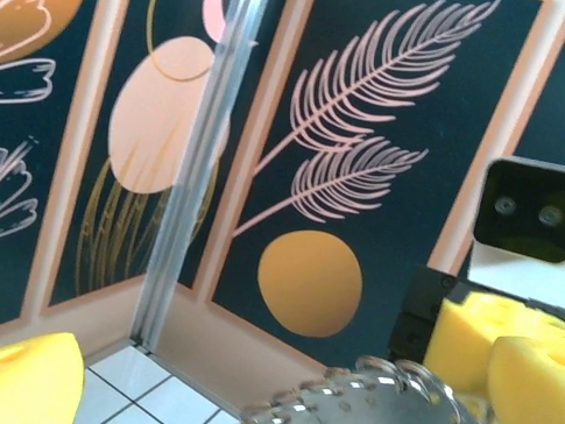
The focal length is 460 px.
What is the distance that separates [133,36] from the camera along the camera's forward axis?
0.567 metres

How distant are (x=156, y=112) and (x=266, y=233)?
26.4 centimetres

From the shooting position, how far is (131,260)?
773mm

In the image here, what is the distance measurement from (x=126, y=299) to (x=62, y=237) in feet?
0.782

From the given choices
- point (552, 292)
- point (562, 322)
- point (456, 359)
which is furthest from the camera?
point (552, 292)

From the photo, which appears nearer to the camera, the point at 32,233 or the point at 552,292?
the point at 552,292

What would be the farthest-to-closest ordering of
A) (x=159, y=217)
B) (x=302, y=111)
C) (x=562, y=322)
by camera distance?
(x=159, y=217)
(x=302, y=111)
(x=562, y=322)

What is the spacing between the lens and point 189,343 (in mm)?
862

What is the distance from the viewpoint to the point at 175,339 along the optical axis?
87.3cm

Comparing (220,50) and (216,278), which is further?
(216,278)

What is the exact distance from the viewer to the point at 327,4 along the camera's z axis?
0.687 m

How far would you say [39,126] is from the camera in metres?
0.503

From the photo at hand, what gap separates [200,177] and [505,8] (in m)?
0.523

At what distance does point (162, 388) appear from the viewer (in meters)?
0.740

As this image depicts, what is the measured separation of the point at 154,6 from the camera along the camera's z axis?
0.575 metres

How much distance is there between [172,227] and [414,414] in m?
0.717

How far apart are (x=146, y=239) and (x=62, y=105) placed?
1.048 feet

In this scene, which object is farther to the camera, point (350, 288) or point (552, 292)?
point (350, 288)

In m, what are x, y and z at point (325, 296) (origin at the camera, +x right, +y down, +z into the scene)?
(0.069, 0.135, 0.749)

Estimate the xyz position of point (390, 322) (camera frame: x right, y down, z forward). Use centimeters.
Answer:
(16.5, 16.7, 71.2)

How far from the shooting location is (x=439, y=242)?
0.669m

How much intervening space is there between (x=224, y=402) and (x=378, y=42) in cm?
61.6

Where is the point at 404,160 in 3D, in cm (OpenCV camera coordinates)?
(17.9, -7.6, 67.3)
